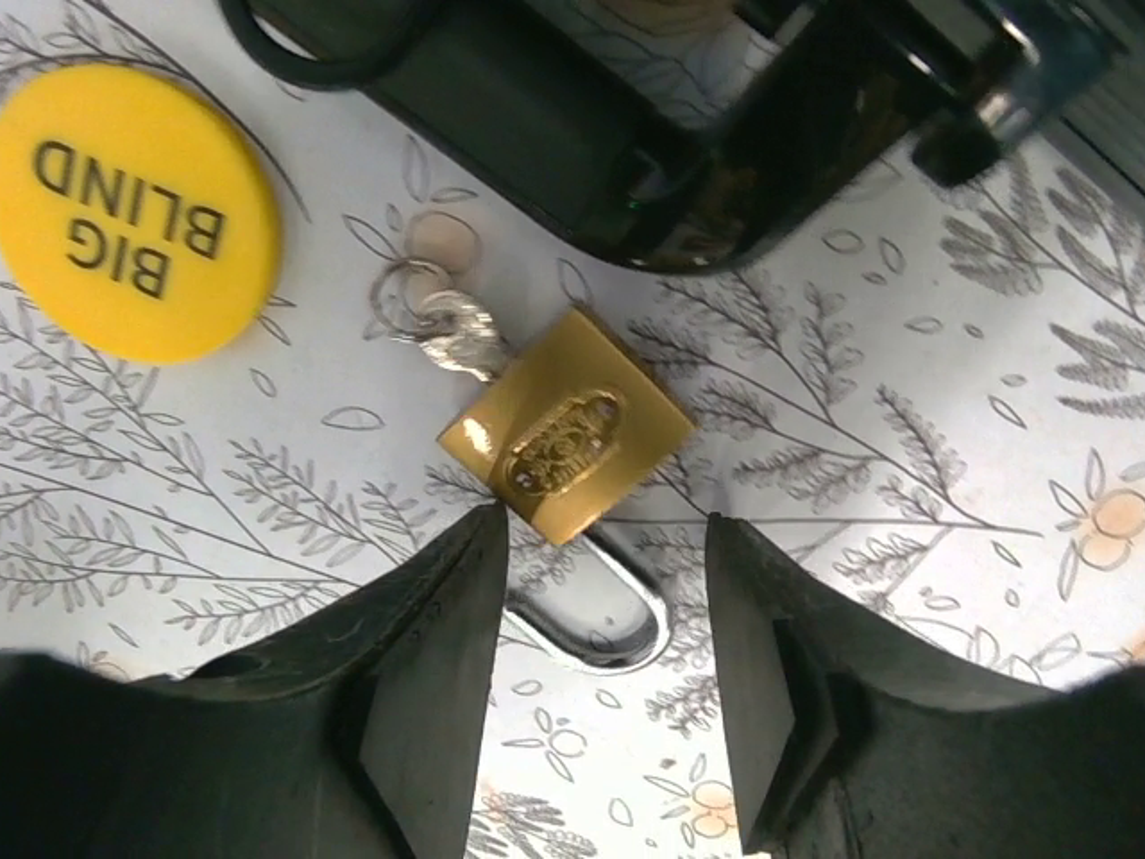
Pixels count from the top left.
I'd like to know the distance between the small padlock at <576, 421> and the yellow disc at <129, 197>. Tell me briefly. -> Around 0.085 metres.
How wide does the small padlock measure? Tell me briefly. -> 0.035 metres, roughly.
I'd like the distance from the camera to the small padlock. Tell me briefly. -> 0.134 metres from the camera.
